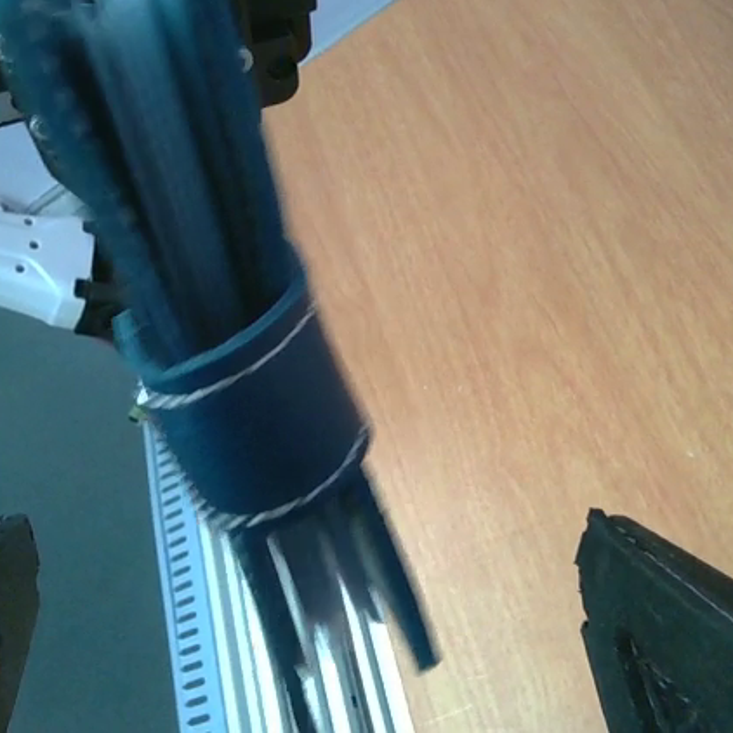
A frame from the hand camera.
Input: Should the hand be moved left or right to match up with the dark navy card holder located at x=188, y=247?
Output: Left.
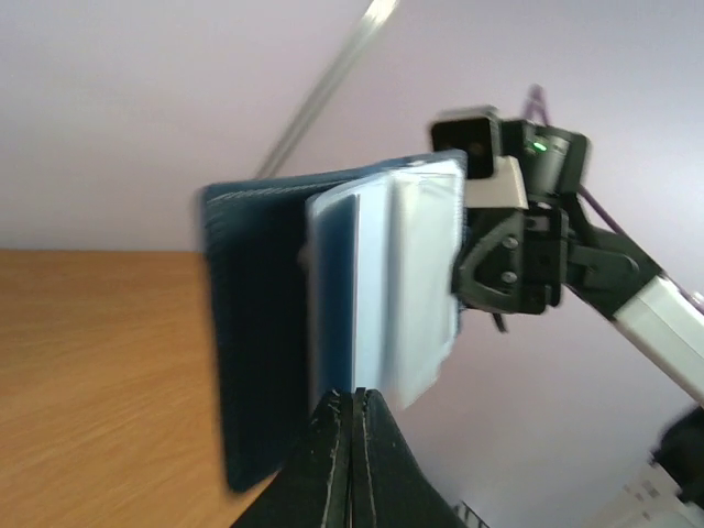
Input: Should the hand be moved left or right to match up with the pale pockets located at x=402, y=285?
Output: Right.
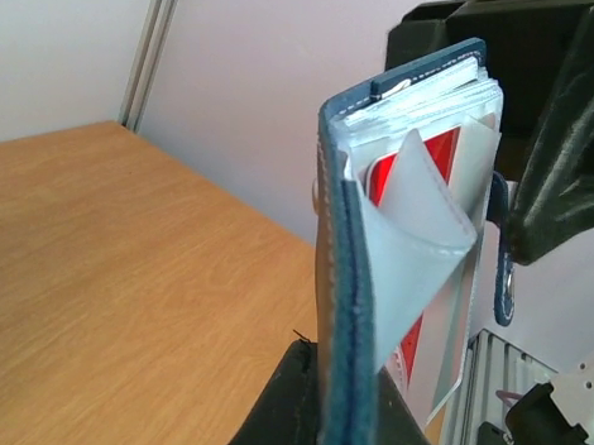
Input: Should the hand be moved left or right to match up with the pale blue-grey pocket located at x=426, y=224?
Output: Right.
